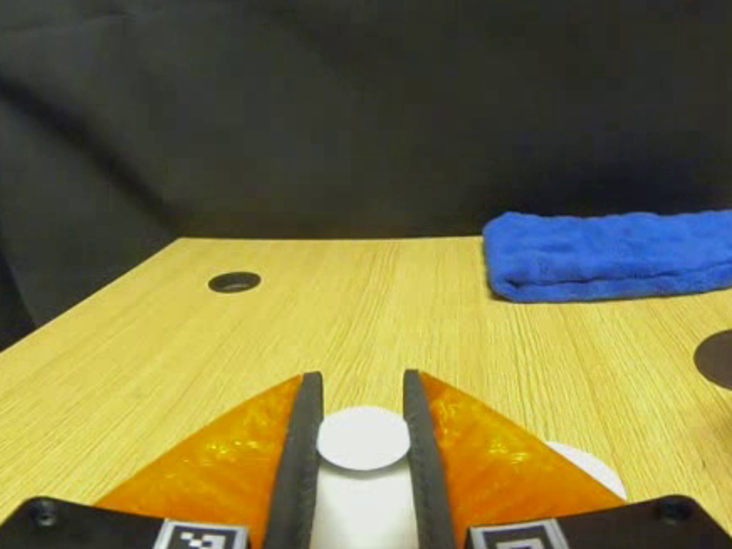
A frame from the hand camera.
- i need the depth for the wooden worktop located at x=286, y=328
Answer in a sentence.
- From the viewpoint of this photo, the wooden worktop located at x=286, y=328 is 477 mm away.
